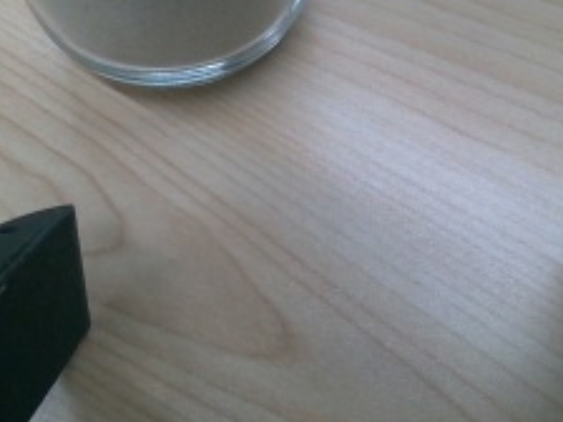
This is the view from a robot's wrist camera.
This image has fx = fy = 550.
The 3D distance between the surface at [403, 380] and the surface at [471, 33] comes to 9 centimetres.
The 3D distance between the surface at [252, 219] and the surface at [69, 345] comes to 5 centimetres.
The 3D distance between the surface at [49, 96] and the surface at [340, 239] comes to 9 centimetres.
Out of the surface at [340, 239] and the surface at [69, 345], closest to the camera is the surface at [69, 345].
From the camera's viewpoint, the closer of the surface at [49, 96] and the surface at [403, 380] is the surface at [403, 380].
